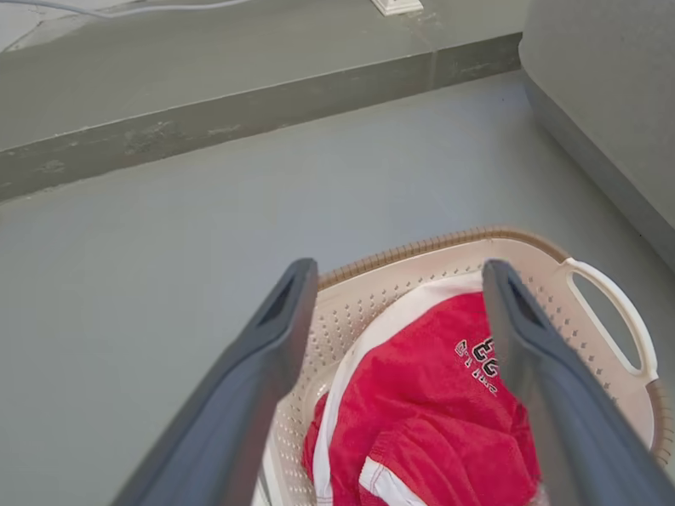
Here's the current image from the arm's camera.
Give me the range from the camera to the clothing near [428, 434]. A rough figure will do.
32 centimetres
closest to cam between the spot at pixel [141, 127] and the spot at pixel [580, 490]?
the spot at pixel [580, 490]
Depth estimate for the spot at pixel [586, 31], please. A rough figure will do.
42 centimetres
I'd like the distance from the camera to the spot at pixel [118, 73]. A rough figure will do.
61 centimetres
